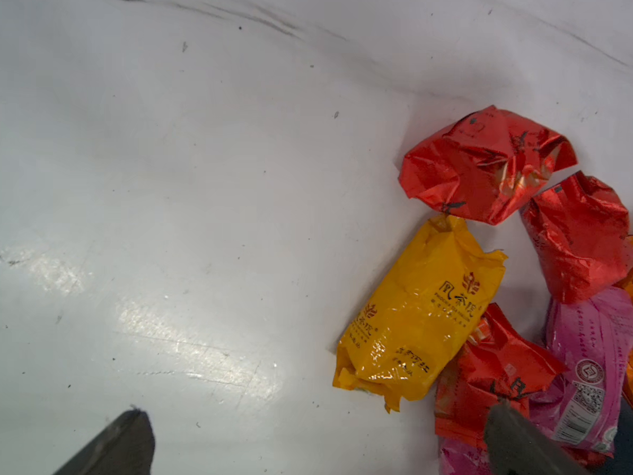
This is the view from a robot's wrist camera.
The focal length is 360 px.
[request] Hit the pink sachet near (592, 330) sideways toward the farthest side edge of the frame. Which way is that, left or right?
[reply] left
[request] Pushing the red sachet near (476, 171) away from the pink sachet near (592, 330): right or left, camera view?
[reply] left
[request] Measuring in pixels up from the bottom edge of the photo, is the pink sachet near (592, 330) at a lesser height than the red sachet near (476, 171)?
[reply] yes
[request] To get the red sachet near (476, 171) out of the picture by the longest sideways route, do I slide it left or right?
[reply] left
